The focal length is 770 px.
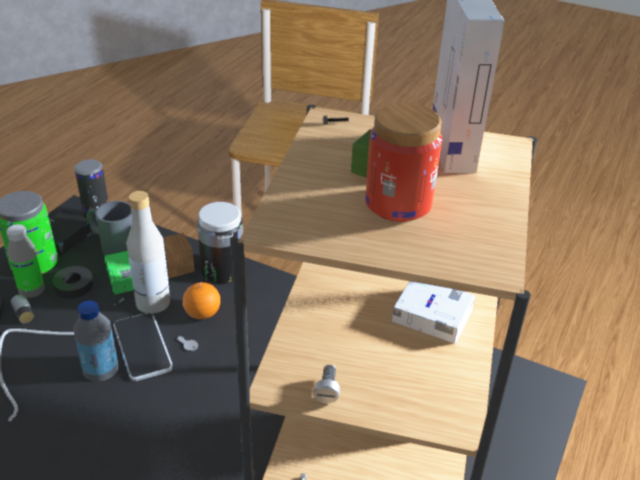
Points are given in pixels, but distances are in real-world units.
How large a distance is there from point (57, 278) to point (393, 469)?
702mm

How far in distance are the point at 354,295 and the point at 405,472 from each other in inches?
10.81

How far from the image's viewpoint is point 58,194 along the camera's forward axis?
320.9cm

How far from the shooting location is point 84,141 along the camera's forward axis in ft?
11.650

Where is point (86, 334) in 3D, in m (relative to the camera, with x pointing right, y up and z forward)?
(-0.357, -0.144, 1.176)

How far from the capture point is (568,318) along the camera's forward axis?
2.707 meters

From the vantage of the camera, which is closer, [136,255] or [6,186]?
[136,255]

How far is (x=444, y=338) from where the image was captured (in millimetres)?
985

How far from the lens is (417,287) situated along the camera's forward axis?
3.368 ft

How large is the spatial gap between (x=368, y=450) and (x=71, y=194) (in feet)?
7.901

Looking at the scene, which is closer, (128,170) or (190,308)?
(190,308)

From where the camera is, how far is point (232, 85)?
4043 mm

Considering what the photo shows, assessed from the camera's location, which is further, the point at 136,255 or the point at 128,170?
the point at 128,170

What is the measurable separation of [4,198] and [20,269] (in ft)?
0.455

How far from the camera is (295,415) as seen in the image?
891 millimetres

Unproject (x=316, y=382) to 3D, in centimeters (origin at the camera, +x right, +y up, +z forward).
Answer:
(-0.4, -16.5, 89.3)

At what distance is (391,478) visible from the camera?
1096mm
